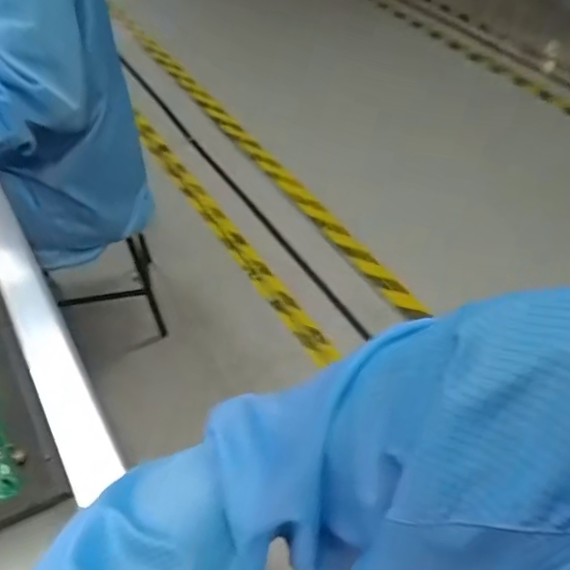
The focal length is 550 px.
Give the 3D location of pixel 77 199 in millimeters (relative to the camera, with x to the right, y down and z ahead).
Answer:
(-420, -170, 1115)

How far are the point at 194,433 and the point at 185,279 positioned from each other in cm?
43.2

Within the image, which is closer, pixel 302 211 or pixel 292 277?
pixel 292 277

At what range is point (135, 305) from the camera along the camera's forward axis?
1481 millimetres

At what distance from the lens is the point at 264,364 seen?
5.068ft

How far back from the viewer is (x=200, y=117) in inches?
93.18

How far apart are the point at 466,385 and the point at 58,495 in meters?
0.378

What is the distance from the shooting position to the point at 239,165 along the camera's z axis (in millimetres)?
2140

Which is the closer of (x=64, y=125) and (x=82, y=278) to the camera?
(x=64, y=125)

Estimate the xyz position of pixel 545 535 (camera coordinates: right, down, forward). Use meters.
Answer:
(0.106, 0.103, 0.221)

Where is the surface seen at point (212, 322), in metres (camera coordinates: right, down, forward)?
(-0.206, 0.110, 1.544)

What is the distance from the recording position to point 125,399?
1454 mm

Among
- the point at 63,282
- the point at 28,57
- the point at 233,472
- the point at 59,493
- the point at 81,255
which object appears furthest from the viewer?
the point at 63,282

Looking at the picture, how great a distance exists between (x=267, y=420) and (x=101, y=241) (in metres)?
0.929

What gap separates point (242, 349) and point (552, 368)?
134.1cm

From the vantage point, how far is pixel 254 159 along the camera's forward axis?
2.195 meters

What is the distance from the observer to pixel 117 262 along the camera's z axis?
169.7 cm

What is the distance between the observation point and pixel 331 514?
0.354 metres

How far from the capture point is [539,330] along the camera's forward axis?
0.246 meters

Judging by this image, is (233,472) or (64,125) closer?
(233,472)

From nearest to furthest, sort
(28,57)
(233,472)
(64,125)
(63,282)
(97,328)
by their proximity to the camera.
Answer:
(233,472)
(28,57)
(64,125)
(97,328)
(63,282)

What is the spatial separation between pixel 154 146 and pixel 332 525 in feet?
6.922

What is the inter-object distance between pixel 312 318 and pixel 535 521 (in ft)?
4.575
